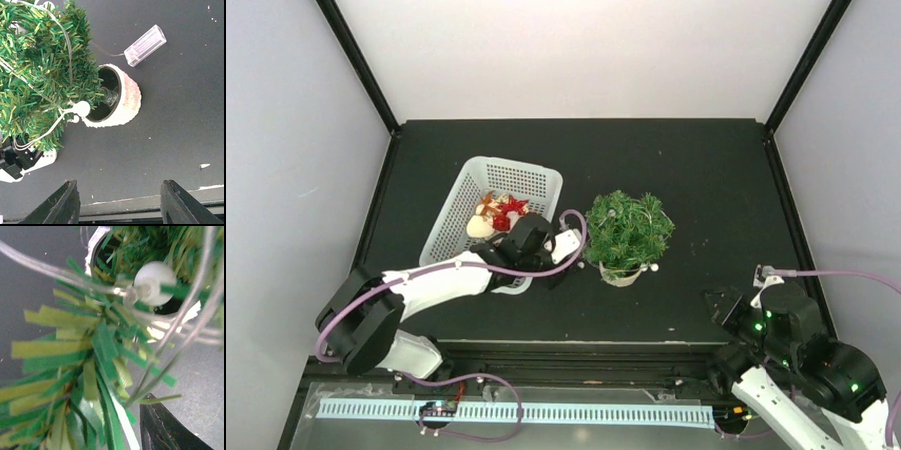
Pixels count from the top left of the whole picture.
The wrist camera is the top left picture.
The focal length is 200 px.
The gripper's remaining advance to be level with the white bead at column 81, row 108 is 12.4 centimetres.
